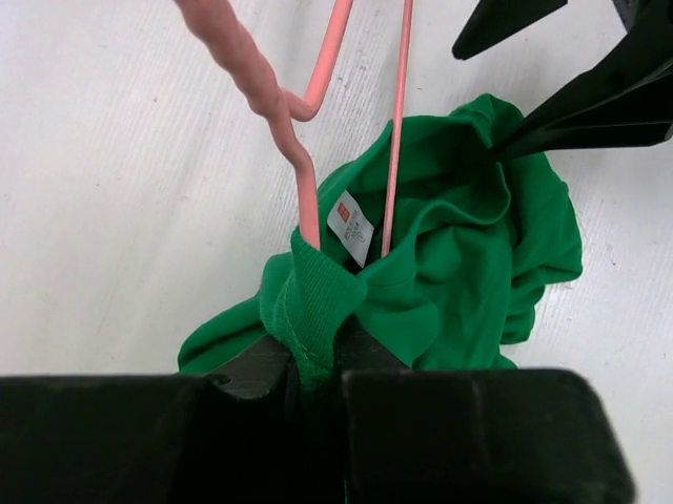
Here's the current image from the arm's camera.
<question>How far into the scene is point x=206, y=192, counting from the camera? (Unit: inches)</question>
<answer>About 11.9 inches</answer>
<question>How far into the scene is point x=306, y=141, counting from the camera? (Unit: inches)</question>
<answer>About 11.9 inches</answer>
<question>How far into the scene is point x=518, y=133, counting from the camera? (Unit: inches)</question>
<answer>About 8.0 inches</answer>
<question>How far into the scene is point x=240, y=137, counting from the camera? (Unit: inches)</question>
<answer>About 11.9 inches</answer>
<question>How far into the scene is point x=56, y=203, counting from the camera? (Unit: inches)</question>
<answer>About 12.0 inches</answer>
